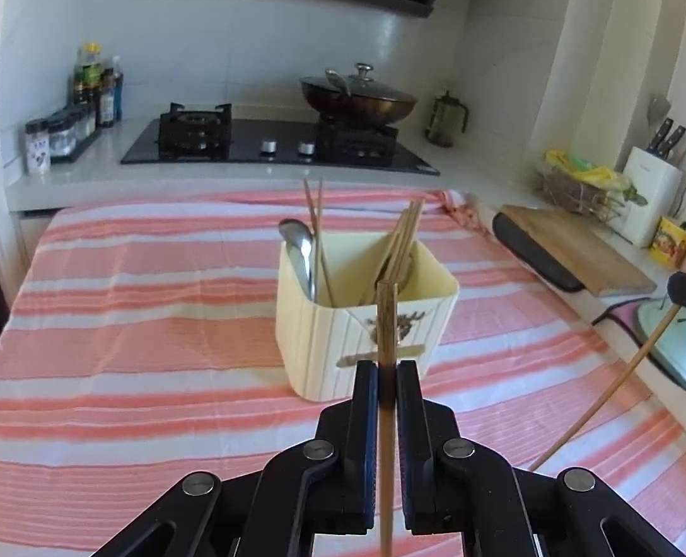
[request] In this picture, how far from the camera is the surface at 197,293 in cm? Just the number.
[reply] 49.0
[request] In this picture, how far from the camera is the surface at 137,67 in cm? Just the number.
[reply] 95.9
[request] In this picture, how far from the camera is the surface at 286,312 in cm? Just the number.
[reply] 39.5
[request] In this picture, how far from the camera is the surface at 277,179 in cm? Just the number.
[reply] 73.1
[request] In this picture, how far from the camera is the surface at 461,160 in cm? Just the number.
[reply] 112.0
